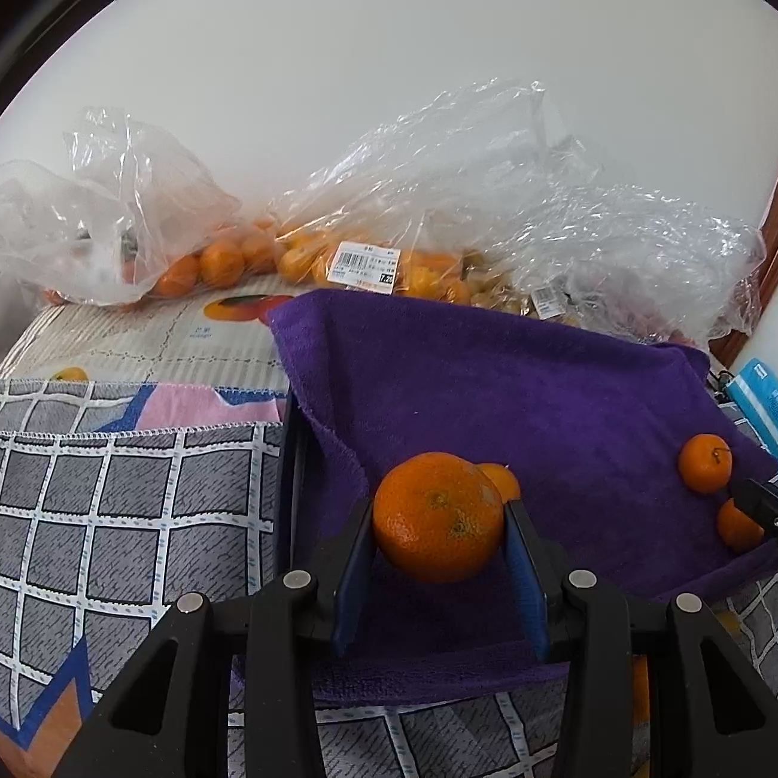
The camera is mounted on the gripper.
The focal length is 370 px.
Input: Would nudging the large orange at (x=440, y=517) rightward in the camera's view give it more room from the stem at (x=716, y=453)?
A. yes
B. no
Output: B
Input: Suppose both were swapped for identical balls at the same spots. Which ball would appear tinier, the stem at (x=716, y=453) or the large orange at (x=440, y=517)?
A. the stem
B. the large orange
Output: A
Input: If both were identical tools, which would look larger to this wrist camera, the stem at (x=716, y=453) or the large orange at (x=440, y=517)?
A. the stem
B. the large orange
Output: B
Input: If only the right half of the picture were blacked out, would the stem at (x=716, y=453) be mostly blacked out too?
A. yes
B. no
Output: A
